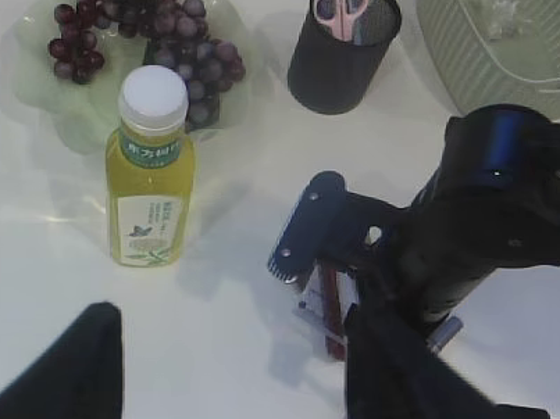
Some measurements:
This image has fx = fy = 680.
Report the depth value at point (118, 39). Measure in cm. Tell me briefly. Roughly 63.7 cm from the viewpoint.
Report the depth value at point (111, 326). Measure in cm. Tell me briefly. Roughly 10.7 cm from the viewpoint.
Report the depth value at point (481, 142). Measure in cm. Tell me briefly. Roughly 34.2 cm from the viewpoint.
